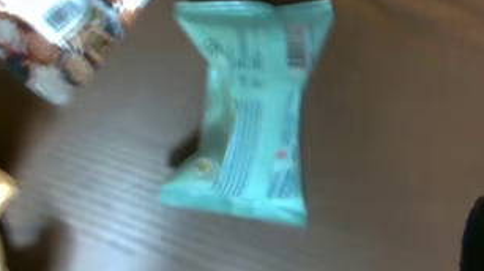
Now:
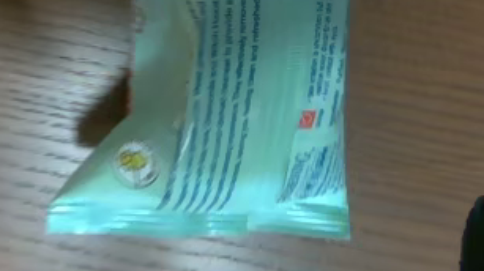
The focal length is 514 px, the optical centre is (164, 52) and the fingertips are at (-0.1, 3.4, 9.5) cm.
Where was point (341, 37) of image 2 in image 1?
[295, 121]
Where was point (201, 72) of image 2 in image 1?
[235, 129]
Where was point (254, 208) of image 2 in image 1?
[255, 199]
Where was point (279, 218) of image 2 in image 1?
[269, 212]
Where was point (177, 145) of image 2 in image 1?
[221, 159]
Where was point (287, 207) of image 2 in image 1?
[272, 205]
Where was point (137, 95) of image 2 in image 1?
[205, 138]
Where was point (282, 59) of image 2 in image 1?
[270, 127]
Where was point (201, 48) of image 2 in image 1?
[236, 119]
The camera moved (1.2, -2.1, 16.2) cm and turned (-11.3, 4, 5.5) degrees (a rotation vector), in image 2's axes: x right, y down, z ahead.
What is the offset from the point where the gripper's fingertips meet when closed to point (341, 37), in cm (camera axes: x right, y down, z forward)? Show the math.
In image 1: (295, 121)
Lens distortion: small
With the camera's turn undone = (295, 121) rotated by (11.3, -4, -5.5) degrees = (258, 8)
Disparity in x = 258 - 341 = -83 px
Pixels from centre = 258 - 164 = 94 px
Depth = (focal length × move right - pixels from centre × move ahead) / disparity = (514 × 1.2 - 94 × 16.2) / (-83) = (616.8 - 1522.8) / (-83) = -906 / (-83) = 10.9 cm
Right of the camera = (x - centre x) × depth / focal length = (341 - 164) × 10.9 / 514 = 3.8 cm
Down from the camera = (y - centre y) × depth / focal length = (37 - 52) × 10.9 / 514 = -0.3 cm
Offset = (right, down, depth) - fingertips = (3.8, -0.3, 10.9) - (-0.1, 3.4, 9.5) = (3.9, -3.7, 1.4) cm
Is that point where the fingertips would close? no
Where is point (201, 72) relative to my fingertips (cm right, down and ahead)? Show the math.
In image 1: (235, 129)
Lens distortion: small
With the camera's turn undone = (235, 129) rotated by (11.3, -4, -5.5) degrees = (200, 22)
Disparity in y = 22 - 72 = -50 px
Pixels from centre = 22 - 52 = -30 px
Depth = (focal length × move down - pixels from centre × move ahead) / disparity = (514 × (-2.1) - (-30) × 16.2) / (-50) = (-1079.4 - (-486)) / (-50) = -593.4 / (-50) = 11.9 cm
Right of the camera = (x - centre x) × depth / focal length = (201 - 164) × 11.9 / 514 = 0.9 cm
Down from the camera = (y - centre y) × depth / focal length = (72 - 52) × 11.9 / 514 = 0.5 cm
Offset = (right, down, depth) - fingertips = (0.9, 0.5, 11.9) - (-0.1, 3.4, 9.5) = (1.0, -2.9, 2.4) cm
Is that point where the fingertips would close? no
